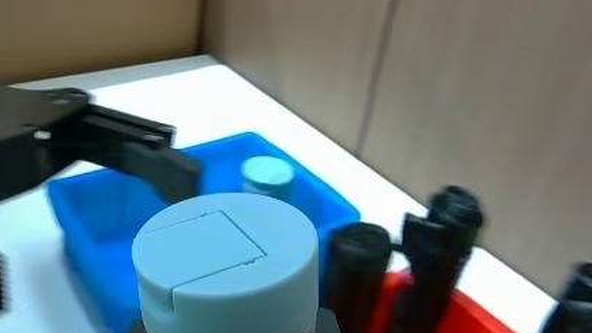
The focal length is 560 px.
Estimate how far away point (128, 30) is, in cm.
88.5
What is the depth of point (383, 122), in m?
0.67
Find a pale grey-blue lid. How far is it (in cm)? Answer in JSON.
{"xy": [227, 267], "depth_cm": 12.7}
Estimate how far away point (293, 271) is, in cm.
12.6
